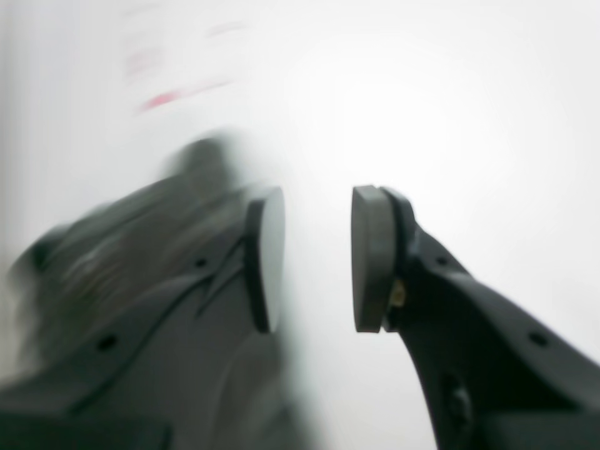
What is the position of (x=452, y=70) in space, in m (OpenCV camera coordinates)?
(0.091, -0.092, 0.196)

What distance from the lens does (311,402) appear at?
222 millimetres

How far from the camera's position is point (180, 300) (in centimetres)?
7.4

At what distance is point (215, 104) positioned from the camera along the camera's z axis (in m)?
0.263

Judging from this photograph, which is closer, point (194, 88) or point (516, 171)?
point (516, 171)

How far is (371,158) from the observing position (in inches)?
8.52

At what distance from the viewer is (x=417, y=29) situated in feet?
0.682

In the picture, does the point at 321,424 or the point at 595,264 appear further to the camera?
the point at 321,424

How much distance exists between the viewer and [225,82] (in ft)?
0.855

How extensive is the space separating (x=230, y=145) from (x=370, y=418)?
207 mm

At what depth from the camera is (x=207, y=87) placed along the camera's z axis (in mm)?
267

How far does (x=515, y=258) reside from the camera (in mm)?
175

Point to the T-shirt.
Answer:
(95,237)

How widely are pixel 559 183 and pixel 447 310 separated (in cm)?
14.5

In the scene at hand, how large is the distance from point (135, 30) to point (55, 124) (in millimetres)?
124

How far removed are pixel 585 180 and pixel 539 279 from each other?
0.056 metres

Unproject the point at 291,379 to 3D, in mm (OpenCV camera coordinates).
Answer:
(-5, 106, 232)
